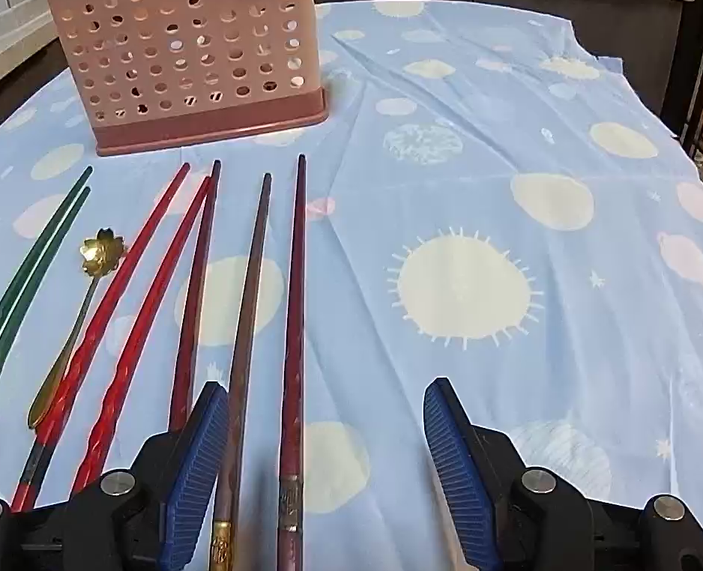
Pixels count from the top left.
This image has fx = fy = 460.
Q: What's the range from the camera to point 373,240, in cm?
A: Depth: 22.7 centimetres.
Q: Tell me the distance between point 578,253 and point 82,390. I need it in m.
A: roughly 0.242 metres
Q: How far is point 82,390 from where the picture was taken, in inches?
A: It's roughly 6.9 inches from the lens.
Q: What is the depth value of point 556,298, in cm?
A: About 19.6 centimetres.
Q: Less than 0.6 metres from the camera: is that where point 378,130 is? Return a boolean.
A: True
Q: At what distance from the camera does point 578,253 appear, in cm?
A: That's 21.4 centimetres.
